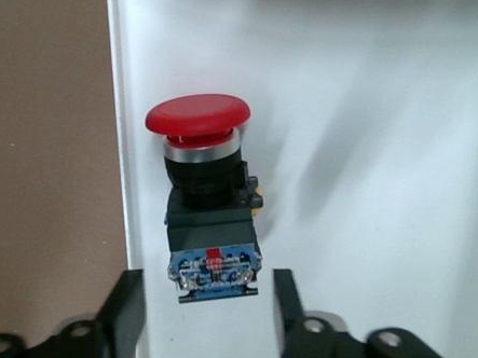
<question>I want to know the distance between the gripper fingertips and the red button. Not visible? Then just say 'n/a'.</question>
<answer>Roughly 3.9 centimetres.</answer>
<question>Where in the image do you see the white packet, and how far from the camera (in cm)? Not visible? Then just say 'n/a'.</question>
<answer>n/a</answer>
